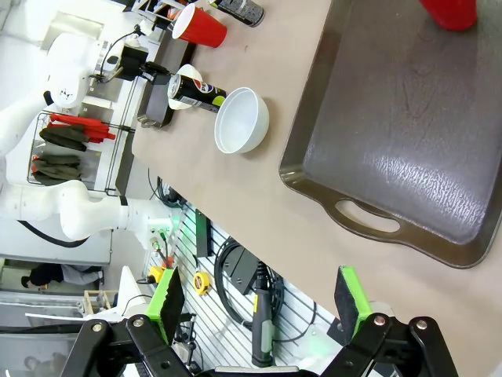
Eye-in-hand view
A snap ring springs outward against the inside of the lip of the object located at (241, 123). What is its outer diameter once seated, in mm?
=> 108
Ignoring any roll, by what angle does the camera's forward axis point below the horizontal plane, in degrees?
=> 41
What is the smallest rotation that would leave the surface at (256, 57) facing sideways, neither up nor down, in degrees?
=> 90
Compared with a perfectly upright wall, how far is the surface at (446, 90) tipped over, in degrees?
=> 90
